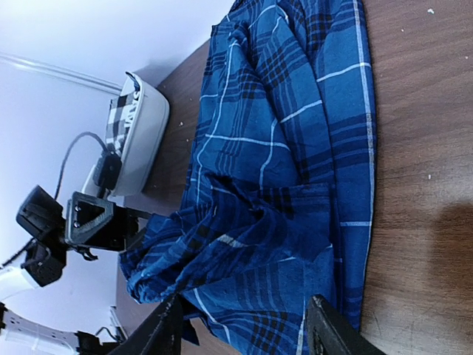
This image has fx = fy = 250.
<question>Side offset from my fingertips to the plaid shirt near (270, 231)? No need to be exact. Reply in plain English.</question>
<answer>Should be 2cm to the right.</answer>
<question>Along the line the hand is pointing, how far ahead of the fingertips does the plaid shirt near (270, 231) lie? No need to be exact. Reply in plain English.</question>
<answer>The plaid shirt near (270, 231): 8cm.</answer>
